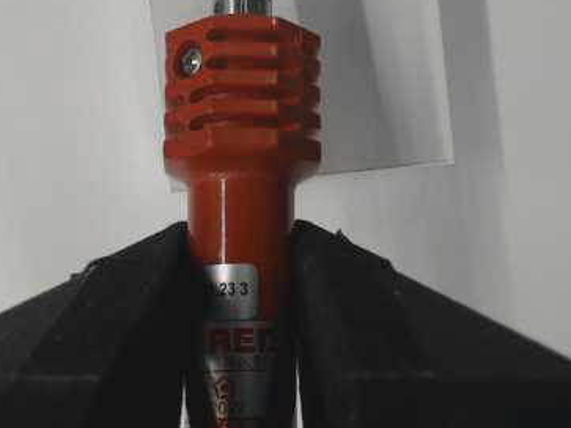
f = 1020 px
1. Depth reading at the spot at 8,402 in inches? Return JSON.
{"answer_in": 3.0}
2. Find the real distance, not the image one, between the spot at 54,71 and the spot at 213,210. Answer in inches. Return JSON.
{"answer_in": 3.1}
3. Distance between the spot at 8,402 and the spot at 541,403 please
Answer in inches. Return JSON.
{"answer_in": 1.6}
